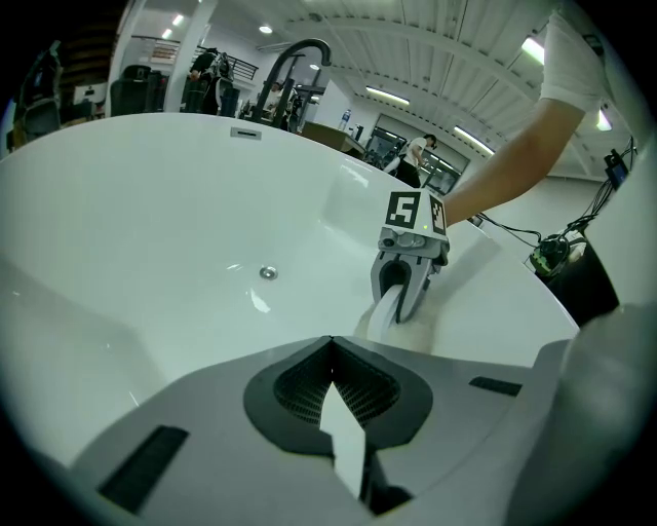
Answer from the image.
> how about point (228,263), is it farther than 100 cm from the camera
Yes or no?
no
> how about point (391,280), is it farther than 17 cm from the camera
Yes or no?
yes
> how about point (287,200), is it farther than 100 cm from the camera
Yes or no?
no
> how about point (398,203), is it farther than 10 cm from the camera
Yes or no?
yes
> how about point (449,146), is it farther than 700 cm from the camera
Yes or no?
no
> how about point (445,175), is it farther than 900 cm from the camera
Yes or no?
no
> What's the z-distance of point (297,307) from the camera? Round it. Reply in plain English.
About 49 cm from the camera.
